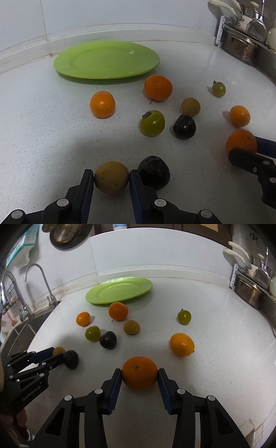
Along the camera's viewing axis, the tan round fruit at pixel (111, 176) is 4 inches out.
Between the dark plum at pixel (154, 172) and the green tomato at pixel (152, 123), the lens is nearest to the dark plum.
Seen from the camera, of pixel (118, 63) and pixel (31, 187) the further one is pixel (118, 63).
Relative to the camera, the green plate at pixel (107, 59) is deeper than pixel (4, 124) by 6 inches.
Pixel (17, 101) sits 8 inches from the camera.
The depth of pixel (141, 83) is 10 inches.
Between pixel (74, 222) and pixel (216, 86), the object deeper in the scene is pixel (216, 86).
